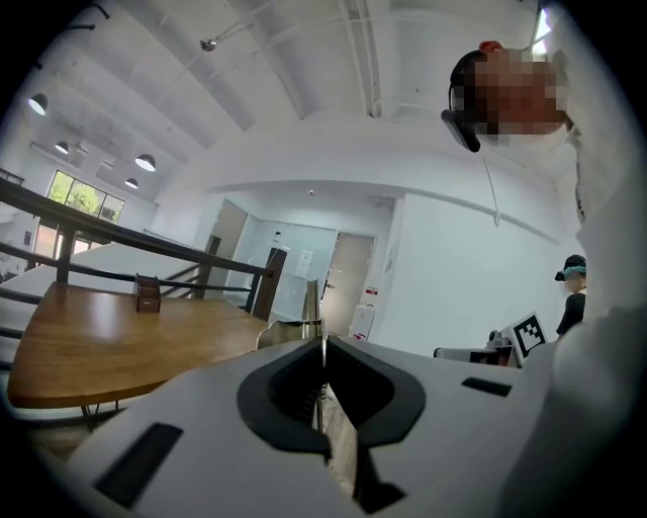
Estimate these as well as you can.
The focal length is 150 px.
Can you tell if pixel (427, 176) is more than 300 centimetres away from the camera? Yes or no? no
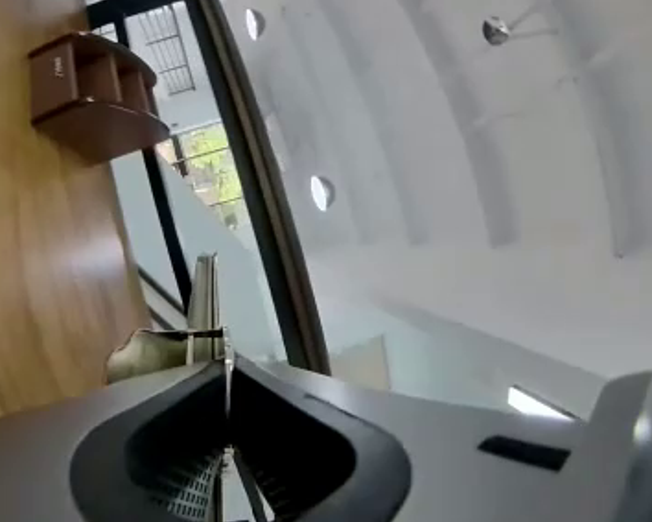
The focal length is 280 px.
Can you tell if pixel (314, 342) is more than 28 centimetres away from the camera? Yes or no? yes
